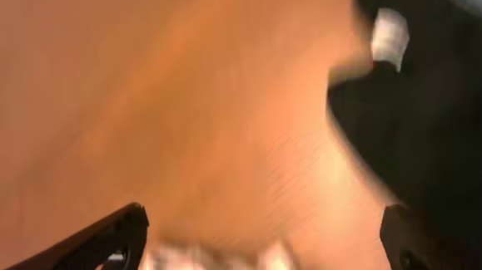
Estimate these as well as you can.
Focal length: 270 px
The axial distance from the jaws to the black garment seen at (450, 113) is 17.0cm.
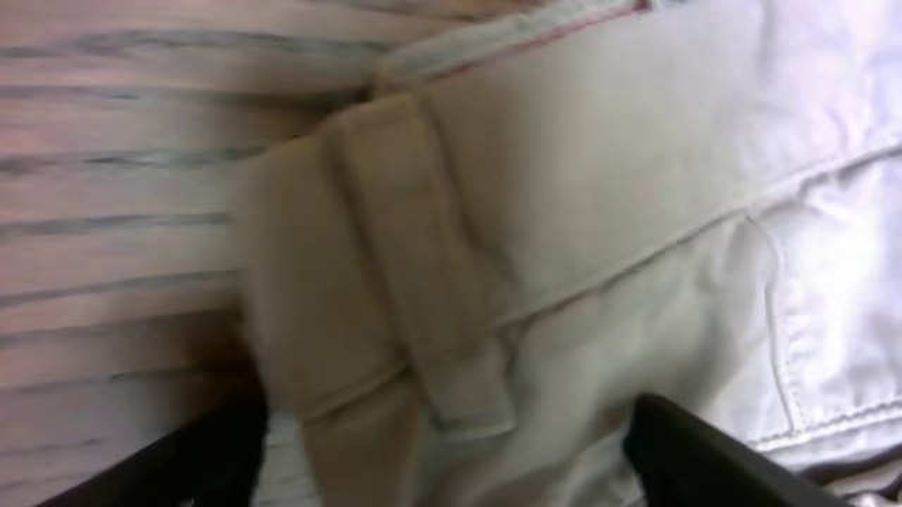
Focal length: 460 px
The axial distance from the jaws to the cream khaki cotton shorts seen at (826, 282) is 0.6cm.
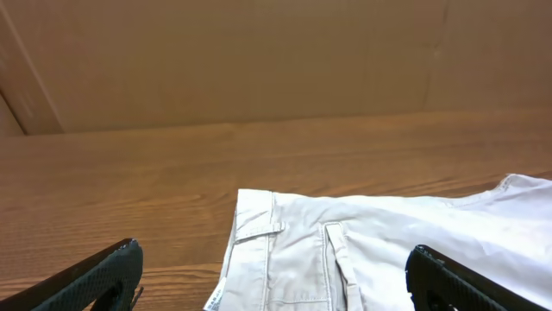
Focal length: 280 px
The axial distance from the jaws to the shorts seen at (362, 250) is 12.6cm.
